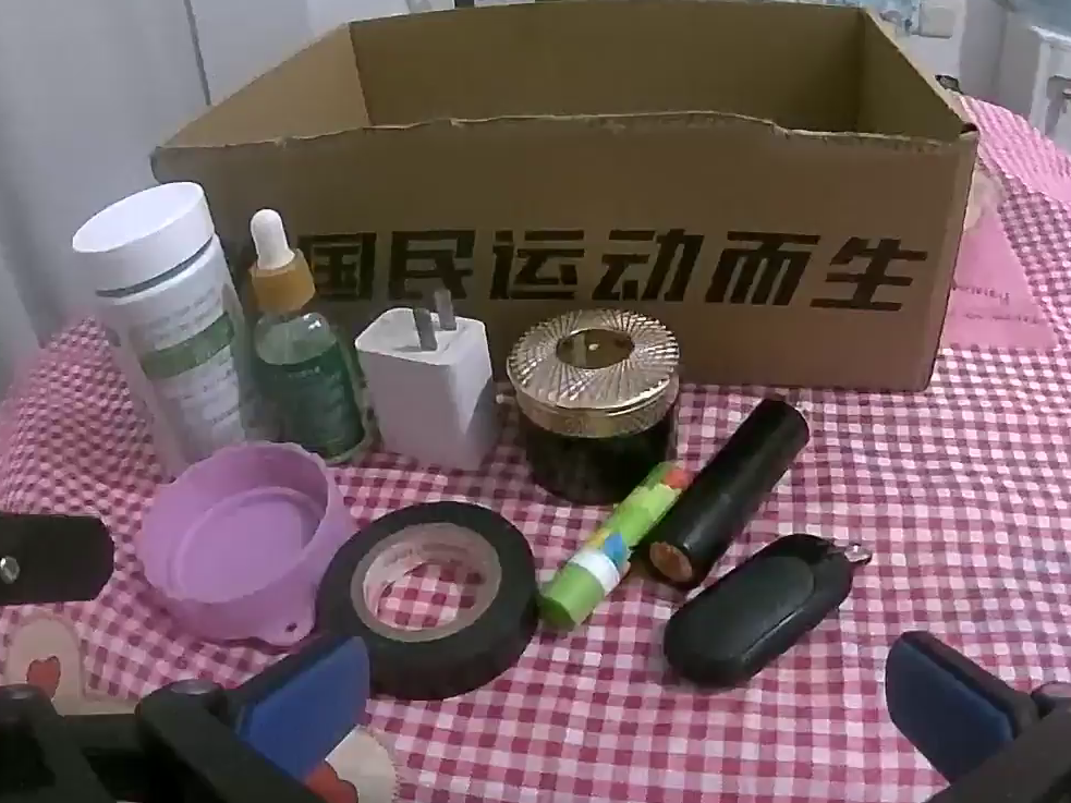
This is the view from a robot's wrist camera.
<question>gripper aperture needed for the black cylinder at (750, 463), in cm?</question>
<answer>2.3 centimeters</answer>
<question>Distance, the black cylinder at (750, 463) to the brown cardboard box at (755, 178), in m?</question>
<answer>0.096 meters</answer>
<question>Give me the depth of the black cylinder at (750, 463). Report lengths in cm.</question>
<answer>27.0 centimeters</answer>
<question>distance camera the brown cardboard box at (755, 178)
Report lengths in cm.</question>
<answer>26.0 centimeters</answer>
